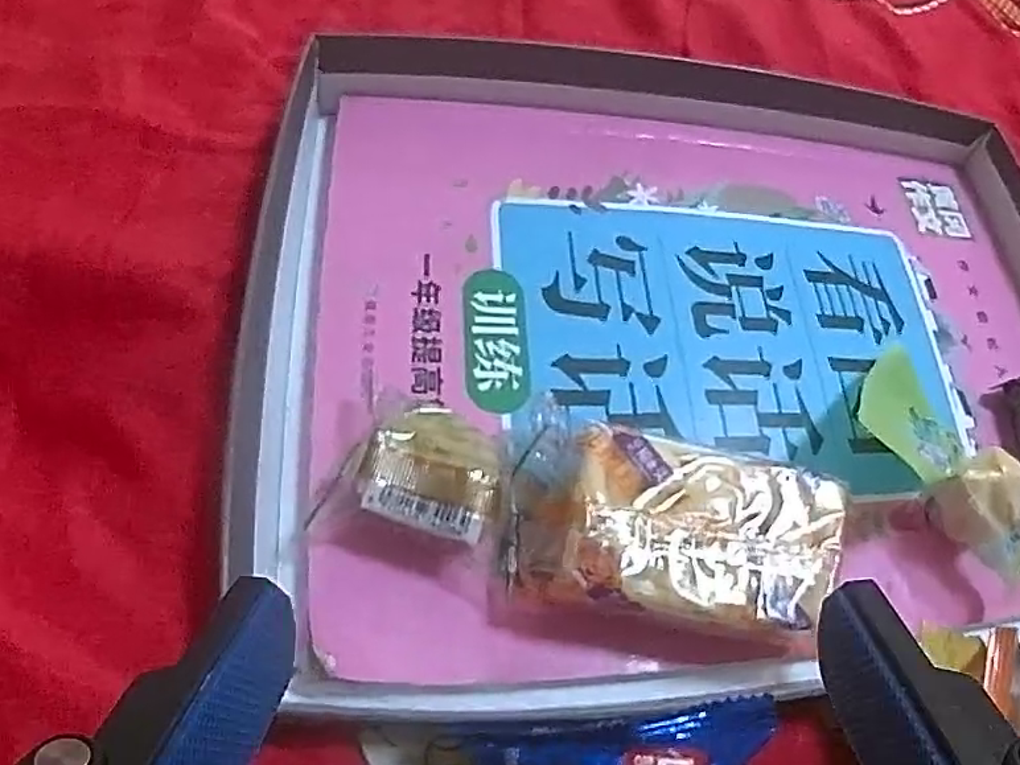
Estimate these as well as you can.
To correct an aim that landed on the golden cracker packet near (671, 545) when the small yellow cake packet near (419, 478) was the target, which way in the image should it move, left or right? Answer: left
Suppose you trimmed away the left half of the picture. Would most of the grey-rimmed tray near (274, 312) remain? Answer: no
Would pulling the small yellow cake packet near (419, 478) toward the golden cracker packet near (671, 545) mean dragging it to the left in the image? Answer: no
